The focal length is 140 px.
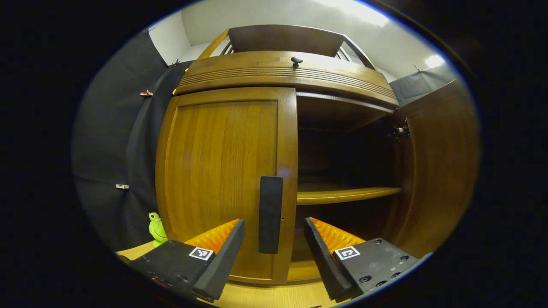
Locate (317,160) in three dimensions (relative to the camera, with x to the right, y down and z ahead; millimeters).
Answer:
(196, 26, 576)

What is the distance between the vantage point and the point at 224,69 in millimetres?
243

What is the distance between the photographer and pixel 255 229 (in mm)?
197

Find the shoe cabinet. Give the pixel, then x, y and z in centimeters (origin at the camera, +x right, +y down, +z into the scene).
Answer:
[282,77], at (1.8, -17.6, 23.3)

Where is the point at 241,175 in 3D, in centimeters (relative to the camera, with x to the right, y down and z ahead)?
(-5.0, 3.6, 21.0)

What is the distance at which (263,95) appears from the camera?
22.5 centimetres

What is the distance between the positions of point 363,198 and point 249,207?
0.239 meters

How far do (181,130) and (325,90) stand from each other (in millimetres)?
302

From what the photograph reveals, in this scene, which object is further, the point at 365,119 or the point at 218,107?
the point at 365,119

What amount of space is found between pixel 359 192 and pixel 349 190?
0.050 metres

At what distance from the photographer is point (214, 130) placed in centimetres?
22.1

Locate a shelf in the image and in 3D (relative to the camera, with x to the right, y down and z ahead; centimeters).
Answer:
[343, 194], at (15.4, 9.9, 26.2)

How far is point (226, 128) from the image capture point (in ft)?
0.723

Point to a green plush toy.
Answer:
(156, 226)

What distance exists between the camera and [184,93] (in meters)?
0.237

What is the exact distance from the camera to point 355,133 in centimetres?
46.1

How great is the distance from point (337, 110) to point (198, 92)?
1.097 ft

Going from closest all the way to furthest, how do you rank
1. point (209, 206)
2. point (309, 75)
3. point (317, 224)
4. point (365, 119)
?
point (317, 224) < point (209, 206) < point (309, 75) < point (365, 119)

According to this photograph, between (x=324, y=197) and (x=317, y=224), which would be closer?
(x=317, y=224)

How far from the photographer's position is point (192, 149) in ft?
0.712
